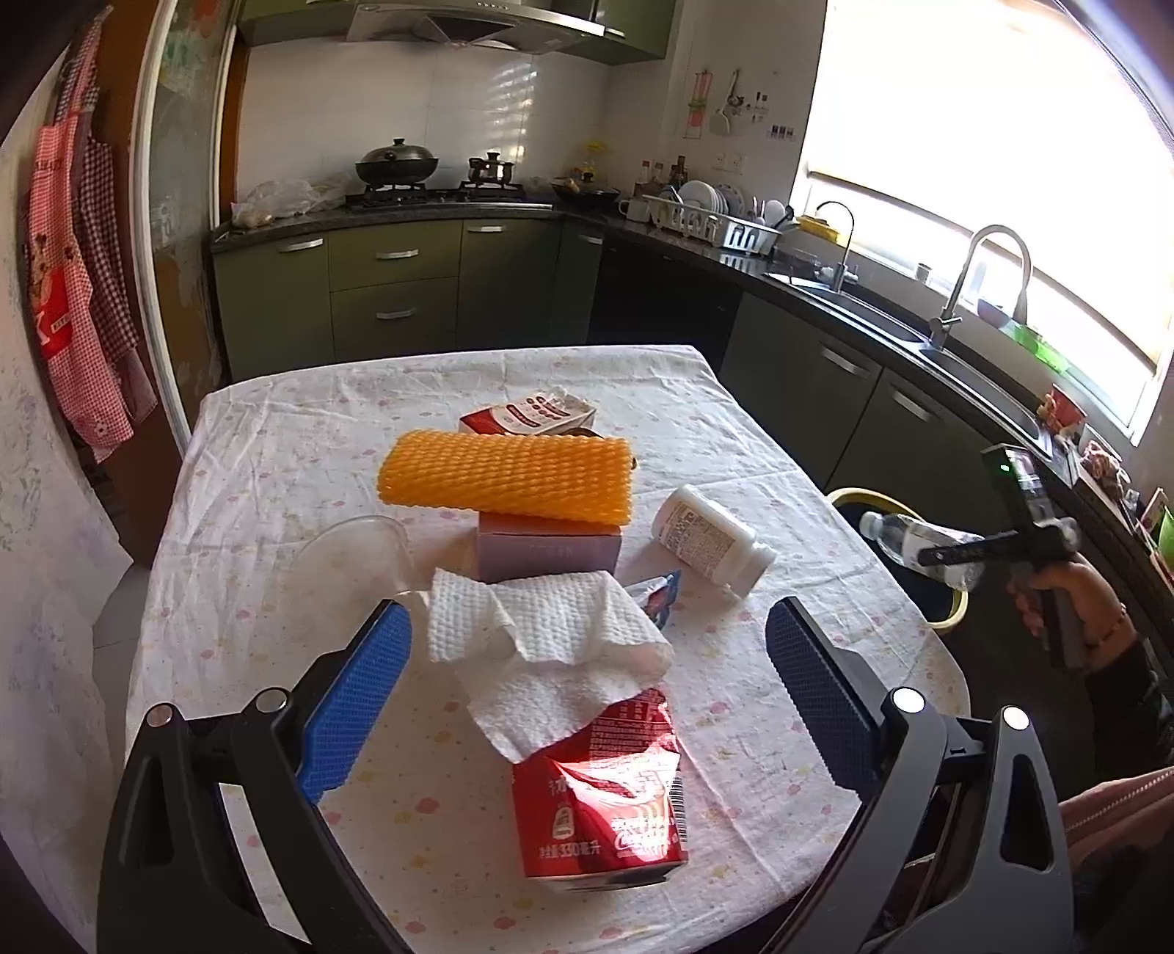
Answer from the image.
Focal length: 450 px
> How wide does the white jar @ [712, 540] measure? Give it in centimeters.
4.7 cm
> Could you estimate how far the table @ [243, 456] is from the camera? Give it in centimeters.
32.3 cm
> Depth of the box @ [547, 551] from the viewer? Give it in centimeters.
24.0 cm
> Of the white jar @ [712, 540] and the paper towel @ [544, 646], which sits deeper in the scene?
the white jar
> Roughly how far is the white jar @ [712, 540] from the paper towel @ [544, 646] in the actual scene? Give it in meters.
0.151 m
